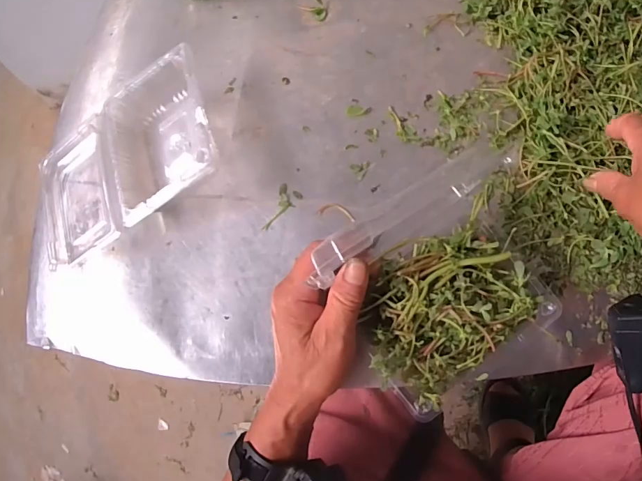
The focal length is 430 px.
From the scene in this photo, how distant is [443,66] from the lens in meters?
0.382

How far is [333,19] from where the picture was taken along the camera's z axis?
16.25 inches

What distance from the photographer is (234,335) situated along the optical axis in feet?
1.190

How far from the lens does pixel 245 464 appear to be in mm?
303

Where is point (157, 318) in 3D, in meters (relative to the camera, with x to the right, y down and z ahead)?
(-0.156, 0.073, 0.375)

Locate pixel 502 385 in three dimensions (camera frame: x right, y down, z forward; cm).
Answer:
(28.7, 25.5, 65.1)

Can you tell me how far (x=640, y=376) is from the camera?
22.1 centimetres

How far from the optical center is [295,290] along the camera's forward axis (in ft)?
0.933

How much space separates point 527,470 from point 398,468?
129mm

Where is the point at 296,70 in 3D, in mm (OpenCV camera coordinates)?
(-31, -163, 402)

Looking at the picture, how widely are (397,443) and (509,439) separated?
0.884 feet

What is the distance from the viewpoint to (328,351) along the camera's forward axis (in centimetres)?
27.5

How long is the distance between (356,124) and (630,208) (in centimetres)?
24.5

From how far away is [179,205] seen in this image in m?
0.394

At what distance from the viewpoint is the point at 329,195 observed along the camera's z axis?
369 millimetres
